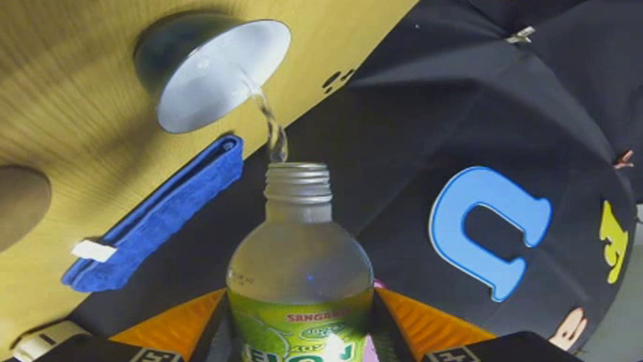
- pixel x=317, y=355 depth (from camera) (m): 0.11
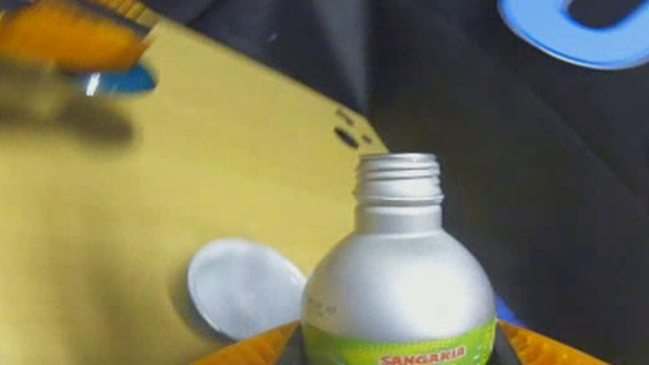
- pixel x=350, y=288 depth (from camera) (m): 0.11
